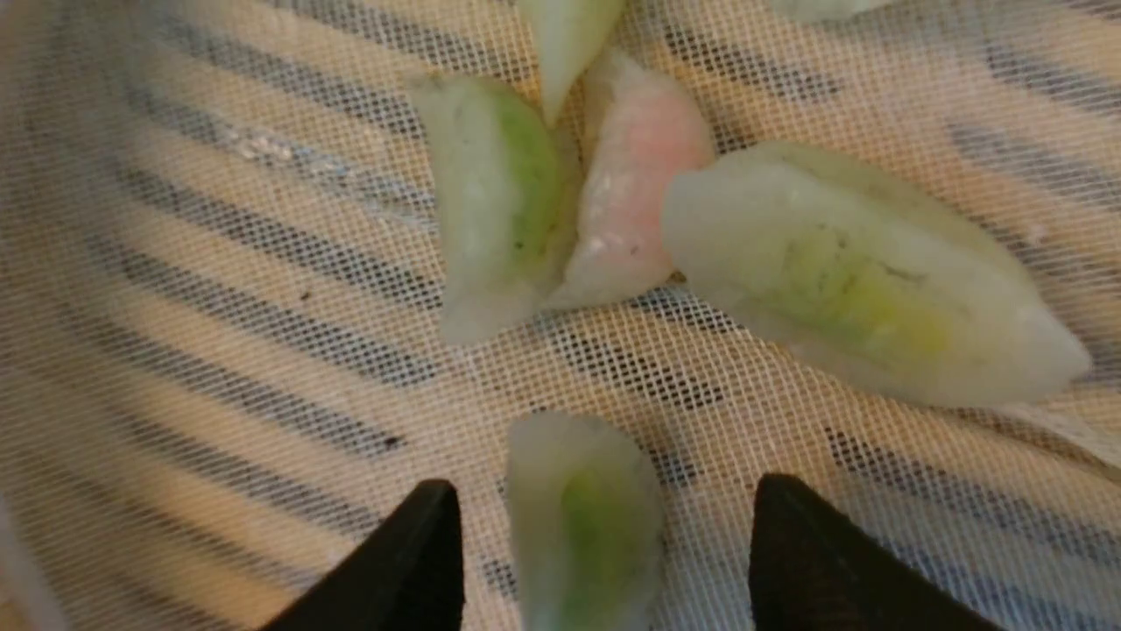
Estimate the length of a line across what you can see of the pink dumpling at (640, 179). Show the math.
Real span: about 3.6 cm
Endpoints: (621, 300), (658, 72)
Span in the image = sqrt((658 - 621)^2 + (300 - 72)^2) = 231 px
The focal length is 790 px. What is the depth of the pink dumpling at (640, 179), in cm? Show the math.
Distance from the camera = focal length * real span / span in the image = 790 * 3.6 / 231 = 12.3 cm
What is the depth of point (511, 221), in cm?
12.5
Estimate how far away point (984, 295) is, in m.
0.115
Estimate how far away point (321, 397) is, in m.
0.141
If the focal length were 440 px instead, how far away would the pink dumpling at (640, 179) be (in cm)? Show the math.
Distance from the camera = focal length * real span / span in the image = 440 * 3.6 / 231 = 6.9 cm
